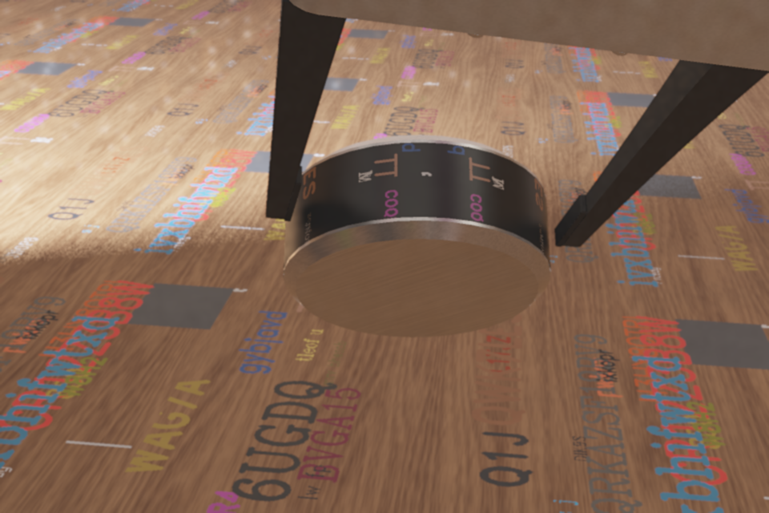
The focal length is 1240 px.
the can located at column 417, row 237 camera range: 358mm
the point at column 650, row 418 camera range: 626mm
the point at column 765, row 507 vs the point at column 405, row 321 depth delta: 133mm
